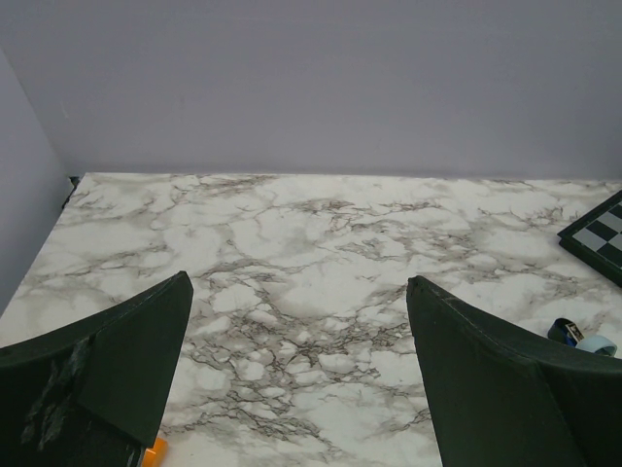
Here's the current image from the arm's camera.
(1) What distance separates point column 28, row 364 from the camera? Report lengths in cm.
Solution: 7 cm
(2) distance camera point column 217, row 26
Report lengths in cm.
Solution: 49 cm
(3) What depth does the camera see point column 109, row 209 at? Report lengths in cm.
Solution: 57 cm
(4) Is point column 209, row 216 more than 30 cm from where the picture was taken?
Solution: yes
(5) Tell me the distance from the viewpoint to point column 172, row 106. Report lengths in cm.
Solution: 56 cm
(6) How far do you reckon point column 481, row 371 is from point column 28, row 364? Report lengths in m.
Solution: 0.09 m
